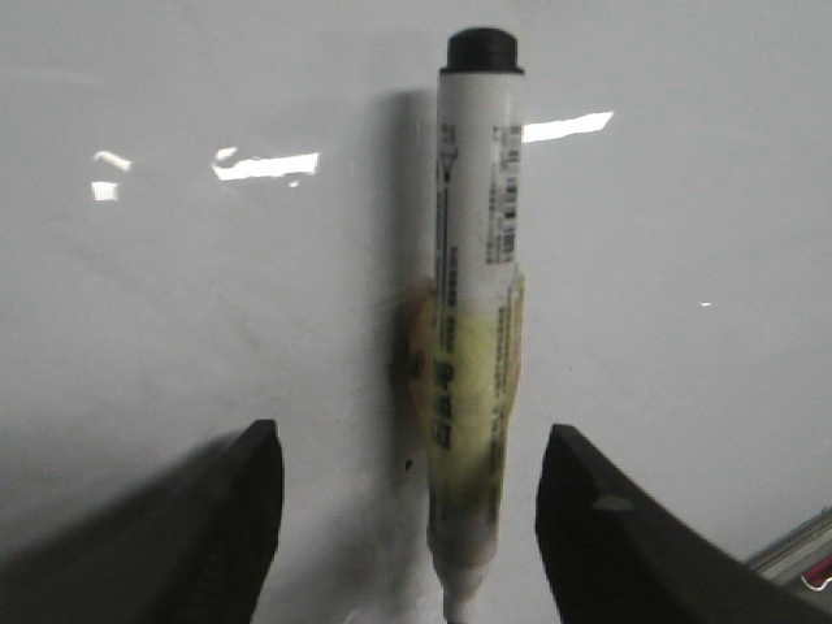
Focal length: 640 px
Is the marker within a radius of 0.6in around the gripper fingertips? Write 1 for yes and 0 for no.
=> 0
